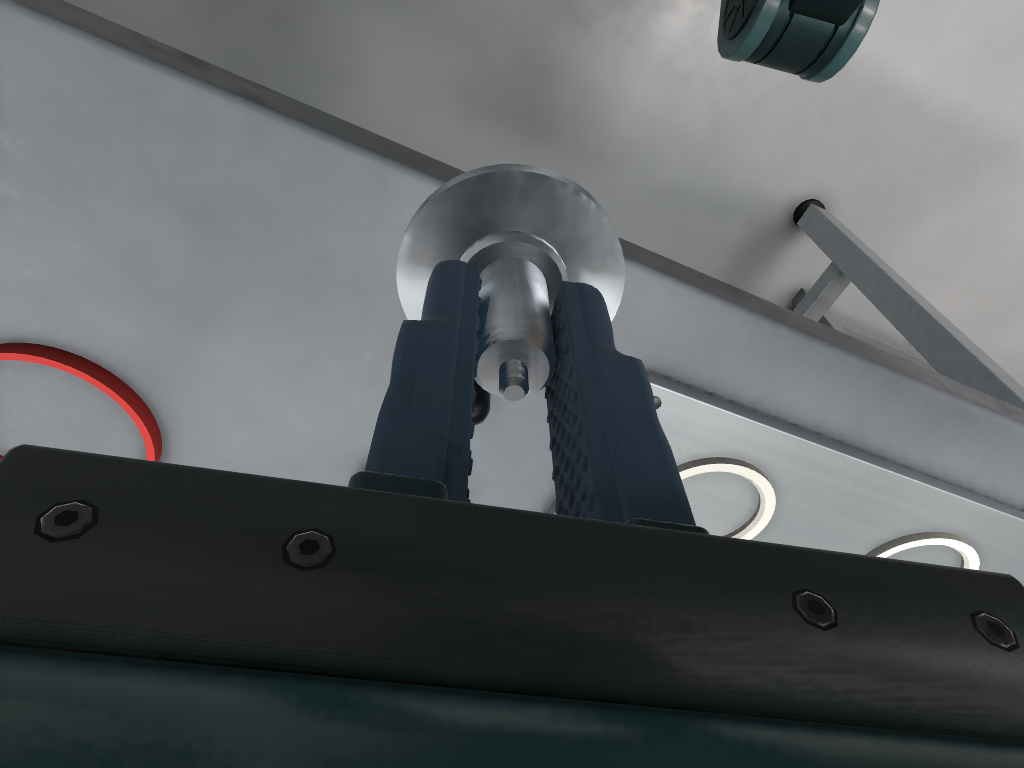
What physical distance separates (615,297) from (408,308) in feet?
0.18

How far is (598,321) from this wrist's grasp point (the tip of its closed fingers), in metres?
0.03

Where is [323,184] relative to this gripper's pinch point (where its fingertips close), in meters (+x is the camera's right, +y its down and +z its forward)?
(-0.077, -0.063, 0.108)

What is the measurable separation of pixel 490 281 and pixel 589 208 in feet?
0.10

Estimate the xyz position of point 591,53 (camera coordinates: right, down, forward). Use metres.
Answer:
(0.118, -0.492, 0.952)

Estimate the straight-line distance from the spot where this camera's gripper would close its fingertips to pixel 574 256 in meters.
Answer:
0.02

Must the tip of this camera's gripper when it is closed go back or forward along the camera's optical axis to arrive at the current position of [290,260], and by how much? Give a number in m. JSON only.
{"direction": "forward", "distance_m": 0.127}

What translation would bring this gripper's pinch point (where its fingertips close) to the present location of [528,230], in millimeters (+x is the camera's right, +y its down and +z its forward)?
(4, -19, 3)

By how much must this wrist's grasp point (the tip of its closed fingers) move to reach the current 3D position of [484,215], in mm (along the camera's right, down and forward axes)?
(-7, -22, 0)

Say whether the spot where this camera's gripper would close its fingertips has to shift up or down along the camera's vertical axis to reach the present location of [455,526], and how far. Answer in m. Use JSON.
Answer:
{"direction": "down", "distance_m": 0.032}

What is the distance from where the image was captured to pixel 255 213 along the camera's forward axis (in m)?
0.27

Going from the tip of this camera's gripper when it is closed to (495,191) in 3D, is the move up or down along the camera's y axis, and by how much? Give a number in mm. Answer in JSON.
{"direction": "up", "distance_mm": 27}

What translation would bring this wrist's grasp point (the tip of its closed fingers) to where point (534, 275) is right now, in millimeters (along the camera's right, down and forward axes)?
(5, -8, 0)

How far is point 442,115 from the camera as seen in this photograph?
1001 mm

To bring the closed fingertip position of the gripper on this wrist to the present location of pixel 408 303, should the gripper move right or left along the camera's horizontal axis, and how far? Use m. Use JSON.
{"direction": "left", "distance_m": 0.027}

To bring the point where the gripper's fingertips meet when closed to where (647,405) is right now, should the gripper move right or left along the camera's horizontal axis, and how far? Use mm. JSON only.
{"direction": "right", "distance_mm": 24}

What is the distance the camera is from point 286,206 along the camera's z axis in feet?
0.87

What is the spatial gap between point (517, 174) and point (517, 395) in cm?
5.4

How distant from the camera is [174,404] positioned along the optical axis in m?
0.33

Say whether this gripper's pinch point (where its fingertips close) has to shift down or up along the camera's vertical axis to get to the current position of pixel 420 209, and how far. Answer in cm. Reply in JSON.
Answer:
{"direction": "up", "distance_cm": 2.4}
